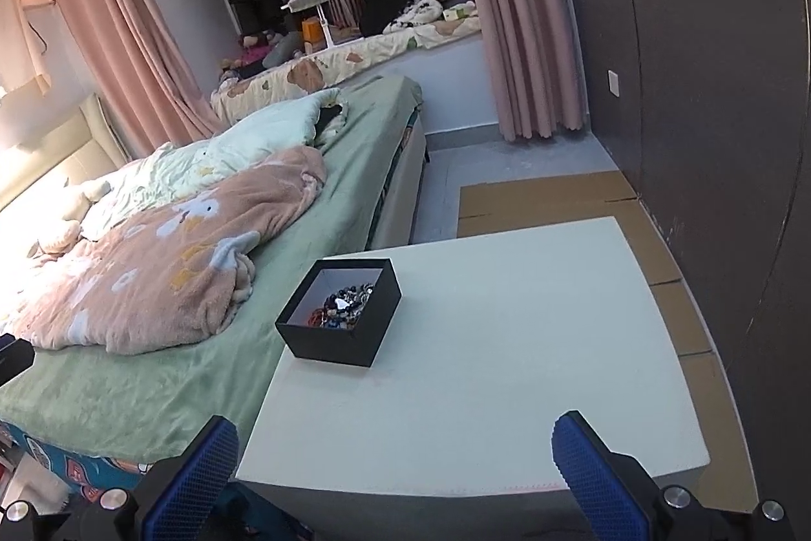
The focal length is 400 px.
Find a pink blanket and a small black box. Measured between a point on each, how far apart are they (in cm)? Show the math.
Pink blanket: pixel (169, 276), depth ≈ 58.1 cm
Small black box: pixel (356, 347), depth ≈ 41.4 cm
Offset in the image plane ≈ 34.2 cm
Depth offset = 58.1 - 41.4 = 16.7 cm
Total distance = √(offset in the image plane² + depth offset²) = √(34.2² + 16.7²) = 38.1 cm
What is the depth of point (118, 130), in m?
2.045
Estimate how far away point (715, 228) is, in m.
0.695
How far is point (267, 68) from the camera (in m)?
2.132
